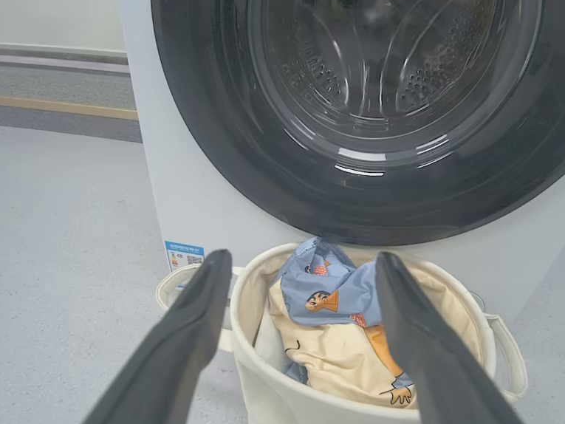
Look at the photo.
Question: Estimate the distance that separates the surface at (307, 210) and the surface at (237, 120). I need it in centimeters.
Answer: 14.4 centimetres

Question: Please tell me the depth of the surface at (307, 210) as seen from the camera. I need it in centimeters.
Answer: 48.4 centimetres

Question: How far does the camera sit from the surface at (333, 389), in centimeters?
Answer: 38.7 centimetres

